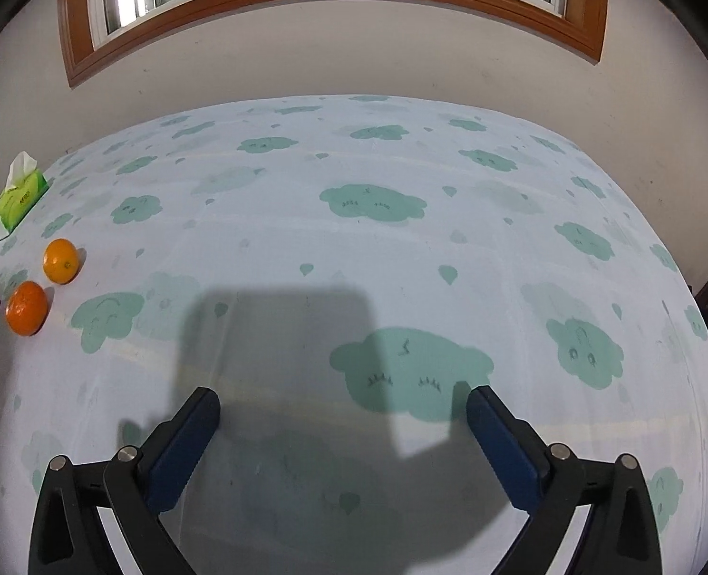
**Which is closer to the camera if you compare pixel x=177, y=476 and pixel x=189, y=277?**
pixel x=177, y=476

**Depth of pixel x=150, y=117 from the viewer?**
0.590 metres

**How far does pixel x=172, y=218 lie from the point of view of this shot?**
0.188 metres

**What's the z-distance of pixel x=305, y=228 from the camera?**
0.176 metres

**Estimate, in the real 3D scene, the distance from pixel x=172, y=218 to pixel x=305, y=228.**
0.109 metres

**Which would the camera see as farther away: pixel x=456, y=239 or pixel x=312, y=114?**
pixel x=312, y=114

